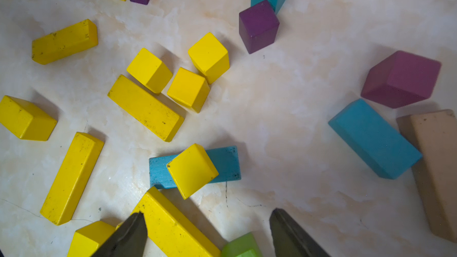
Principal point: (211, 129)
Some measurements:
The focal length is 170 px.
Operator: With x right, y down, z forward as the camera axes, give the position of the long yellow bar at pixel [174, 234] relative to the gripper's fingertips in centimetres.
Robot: (-3.0, 4.1, 5.7)
